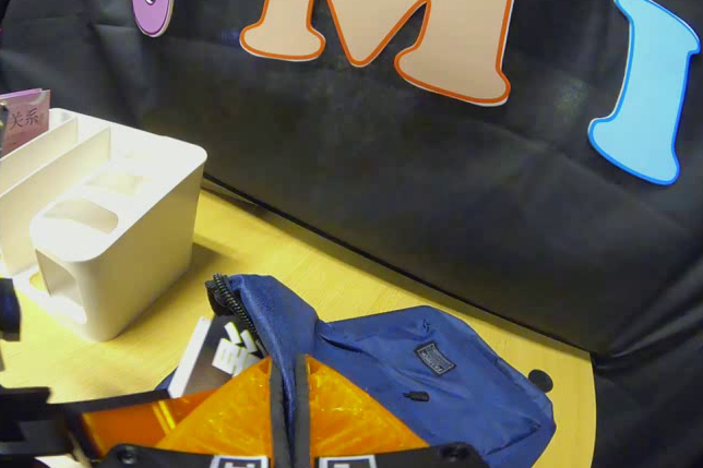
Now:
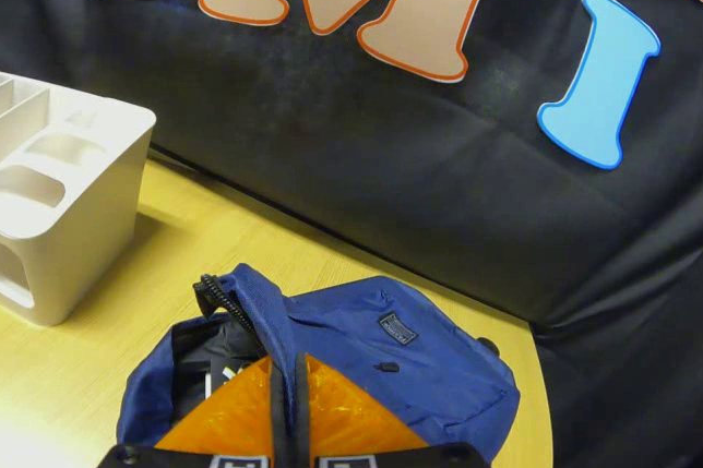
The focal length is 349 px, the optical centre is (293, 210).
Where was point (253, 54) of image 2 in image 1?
[298, 89]
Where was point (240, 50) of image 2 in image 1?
[285, 87]
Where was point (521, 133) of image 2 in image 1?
[572, 153]
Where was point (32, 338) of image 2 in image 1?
[80, 351]
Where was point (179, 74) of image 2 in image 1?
[232, 112]
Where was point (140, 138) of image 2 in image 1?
[193, 172]
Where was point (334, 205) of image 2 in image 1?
[389, 236]
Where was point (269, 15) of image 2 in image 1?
[307, 50]
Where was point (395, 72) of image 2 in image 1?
[438, 99]
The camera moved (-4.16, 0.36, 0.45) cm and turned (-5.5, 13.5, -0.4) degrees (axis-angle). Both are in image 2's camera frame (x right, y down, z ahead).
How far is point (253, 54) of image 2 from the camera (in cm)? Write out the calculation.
Same point in image 1: (298, 89)
Lens distortion: too large to triangulate
Depth ≈ 42.9 cm
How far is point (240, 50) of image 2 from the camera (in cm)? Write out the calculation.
Same point in image 1: (285, 87)
Lens distortion: too large to triangulate
Depth ≈ 43.0 cm
